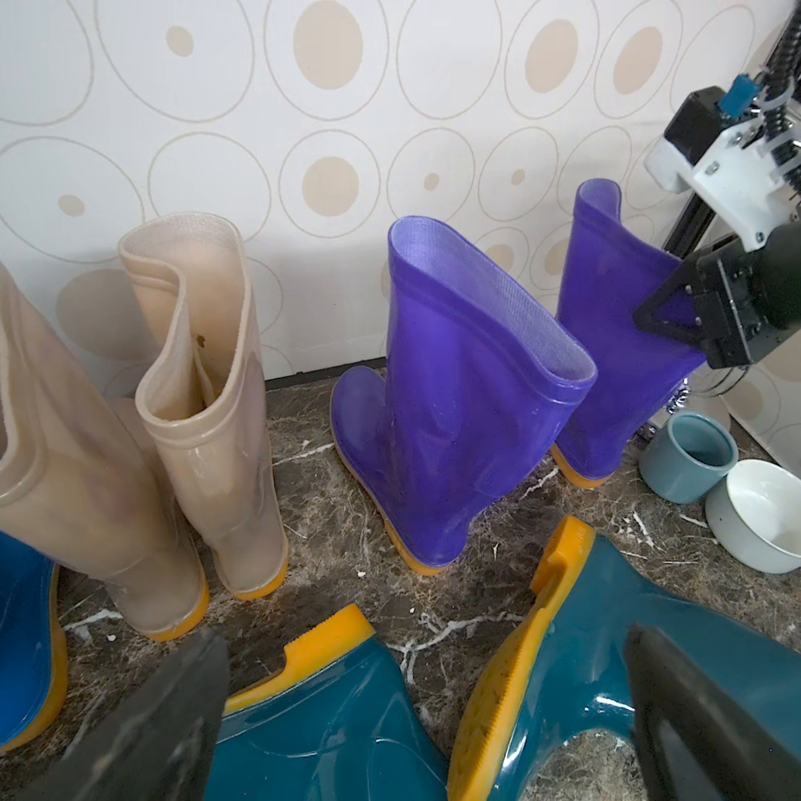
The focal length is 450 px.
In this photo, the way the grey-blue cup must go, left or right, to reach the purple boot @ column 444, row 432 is left.
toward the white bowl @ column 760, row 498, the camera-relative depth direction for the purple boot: farther
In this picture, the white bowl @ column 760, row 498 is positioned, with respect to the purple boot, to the right.
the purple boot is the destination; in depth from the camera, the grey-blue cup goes closer
